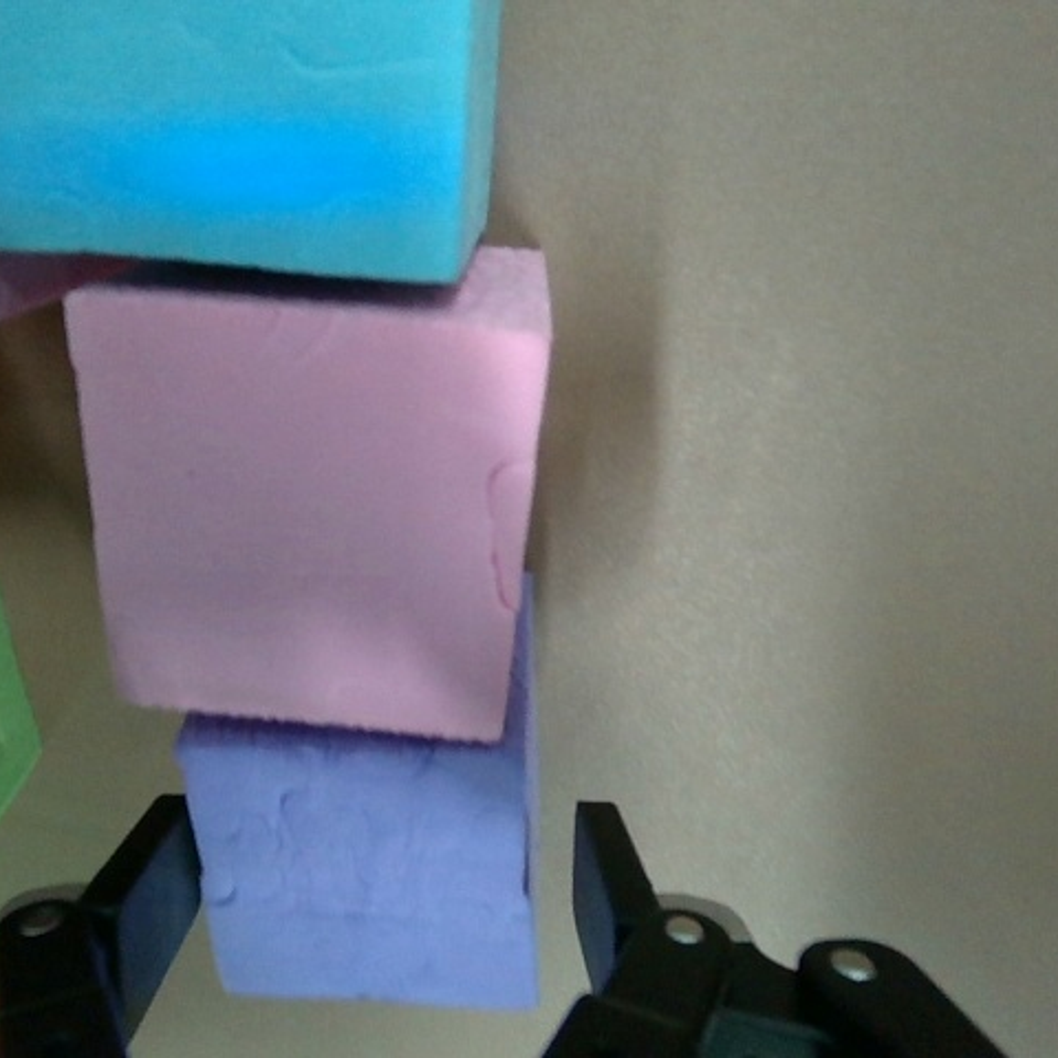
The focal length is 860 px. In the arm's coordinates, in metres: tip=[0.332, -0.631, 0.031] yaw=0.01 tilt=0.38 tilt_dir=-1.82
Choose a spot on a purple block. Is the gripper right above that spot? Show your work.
Purple block: pixel (358, 929)
Going straight down, the gripper lands at: (387, 861)
Error right in the image ≈ -0.002 m
Error up in the image ≈ 0.002 m
Image right, in the arm's axes = (cos(yaw), sin(yaw)) = (cos(0.01), sin(0.01)) = (1.000, 0.010)
Image up, in the arm's axes = (-sin(yaw), cos(yaw)) = (-0.010, 1.000)
Move = error right * image right + error up * image up = -0.002 * (1.000, 0.010) + 0.002 * (-0.010, 1.000) = (-0.002, 0.002) m
New position = tip + move = (0.332, -0.631) + (-0.002, 0.002) = (0.330, -0.629) m
Length of the move = sqrt((-0.002)^2 + 0.002^2) = 0.003 m
Lined up (within 0.02 m)? 0.003 < 0.02, so yes
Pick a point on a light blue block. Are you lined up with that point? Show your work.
Light blue block: pixel (203, 120)
Going straight down, the gripper lands at: (387, 861)
Error right in the image ≈ -0.011 m
Error up in the image ≈ 0.129 m
Image right, in the arm's axes = (cos(yaw), sin(yaw)) = (cos(0.01), sin(0.01)) = (1.000, 0.010)
Image up, in the arm's axes = (-sin(yaw), cos(yaw)) = (-0.010, 1.000)
Move = error right * image right + error up * image up = -0.011 * (1.000, 0.010) + 0.129 * (-0.010, 1.000) = (-0.012, 0.129) m
New position = tip + move = (0.332, -0.631) + (-0.012, 0.129) = (0.320, -0.502) m
Length of the move = sqrt((-0.012)^2 + 0.129^2) = 0.130 m
Lined up (within 0.02 m)? 0.130 >= 0.02, so no
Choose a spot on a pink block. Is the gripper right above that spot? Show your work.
Pink block: pixel (316, 516)
Going straight down, the gripper lands at: (387, 861)
Error right in the image ≈ -0.002 m
Error up in the image ≈ 0.081 m
Image right, in the arm's axes = (cos(yaw), sin(yaw)) = (cos(0.01), sin(0.01)) = (1.000, 0.010)
Image up, in the arm's axes = (-sin(yaw), cos(yaw)) = (-0.010, 1.000)
Move = error right * image right + error up * image up = -0.002 * (1.000, 0.010) + 0.081 * (-0.010, 1.000) = (-0.003, 0.081) m
New position = tip + move = (0.332, -0.631) + (-0.003, 0.081) = (0.329, -0.550) m
Length of the move = sqrt((-0.003)^2 + 0.081^2) = 0.081 m
Lined up (within 0.02 m)? 0.081 >= 0.02, so no
